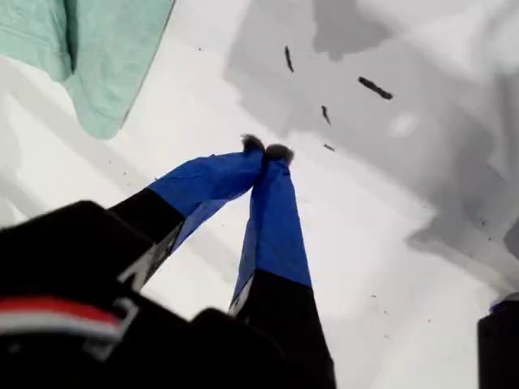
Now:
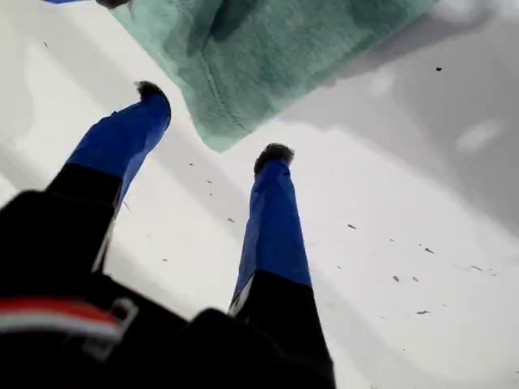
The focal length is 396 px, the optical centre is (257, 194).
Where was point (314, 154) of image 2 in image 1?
[192, 127]
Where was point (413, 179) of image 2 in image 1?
[253, 131]
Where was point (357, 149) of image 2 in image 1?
[214, 116]
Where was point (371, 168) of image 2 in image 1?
[227, 129]
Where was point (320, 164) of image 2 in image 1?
[198, 135]
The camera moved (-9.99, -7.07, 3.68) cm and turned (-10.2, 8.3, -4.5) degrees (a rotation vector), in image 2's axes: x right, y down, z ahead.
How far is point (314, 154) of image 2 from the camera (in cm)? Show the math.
In image 1: (192, 127)
Lens distortion: small
With the camera's turn undone = (192, 127) rotated by (10.2, -8.3, 4.5) degrees = (135, 40)
Shift in x = 135 - 314 = -179 px
Pixels from centre = 135 - 257 = -122 px
Depth = (focal length * move right - pixels from centre * move ahead) / shift = (396 * (-9.99) - (-122) * 3.68) / (-179) = (-3956.04 - (-448.96)) / (-179) = -3507.08 / (-179) = 19.6 cm
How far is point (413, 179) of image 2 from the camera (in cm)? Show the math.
In image 1: (253, 131)
Lens distortion: small
With the camera's turn undone = (253, 131) rotated by (10.2, -8.3, 4.5) degrees = (202, 52)
Shift in x = 202 - 413 = -211 px
Pixels from centre = 202 - 257 = -55 px
Depth = (focal length * move right - pixels from centre * move ahead) / shift = (396 * (-9.99) - (-55) * 3.68) / (-211) = (-3956.04 - (-202.4)) / (-211) = -3753.64 / (-211) = 17.8 cm
